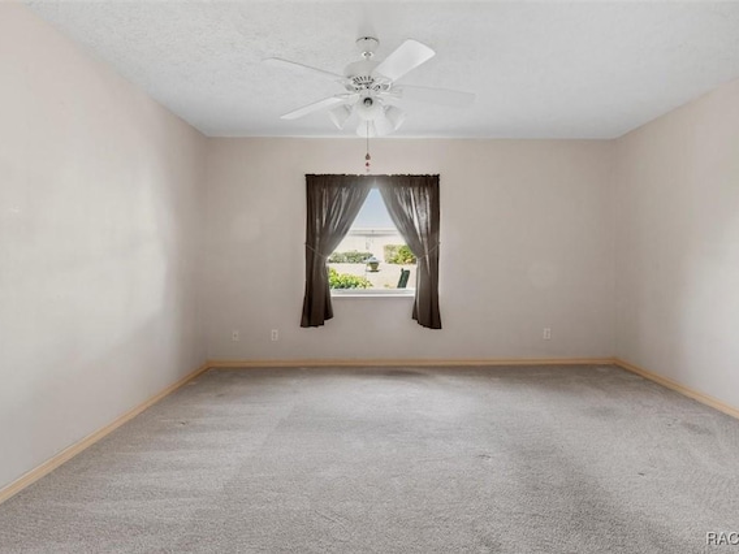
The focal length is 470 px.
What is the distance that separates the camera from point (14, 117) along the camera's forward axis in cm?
243

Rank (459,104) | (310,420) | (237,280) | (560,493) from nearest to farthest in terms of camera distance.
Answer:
(560,493) → (459,104) → (310,420) → (237,280)

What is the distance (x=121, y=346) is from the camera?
11.3ft

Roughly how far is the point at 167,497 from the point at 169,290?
91.8 inches

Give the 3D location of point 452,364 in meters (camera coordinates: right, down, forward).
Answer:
(0.90, 0.95, 5.08)

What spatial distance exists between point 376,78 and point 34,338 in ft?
7.53

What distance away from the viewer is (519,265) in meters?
5.08

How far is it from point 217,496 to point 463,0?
9.07ft

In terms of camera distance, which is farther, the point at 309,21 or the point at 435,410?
the point at 435,410

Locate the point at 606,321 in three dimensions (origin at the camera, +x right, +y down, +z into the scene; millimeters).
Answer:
(2601, 491, 5068)

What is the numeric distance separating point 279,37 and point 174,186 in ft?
6.87

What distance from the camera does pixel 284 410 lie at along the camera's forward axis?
12.0 feet

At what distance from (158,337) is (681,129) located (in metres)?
4.79

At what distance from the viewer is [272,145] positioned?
16.7 feet

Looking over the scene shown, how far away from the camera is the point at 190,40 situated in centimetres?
286

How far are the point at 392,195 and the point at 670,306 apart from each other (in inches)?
112

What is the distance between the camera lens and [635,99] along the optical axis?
3792mm

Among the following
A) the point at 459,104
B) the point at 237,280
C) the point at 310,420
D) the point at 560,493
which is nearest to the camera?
the point at 560,493

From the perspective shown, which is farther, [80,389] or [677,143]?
[677,143]

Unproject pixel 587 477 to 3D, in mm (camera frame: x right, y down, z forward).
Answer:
(1150, 1060, 2446)

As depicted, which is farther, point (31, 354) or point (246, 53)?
point (246, 53)

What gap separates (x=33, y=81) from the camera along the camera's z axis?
101 inches

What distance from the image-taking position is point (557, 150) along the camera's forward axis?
16.6 ft
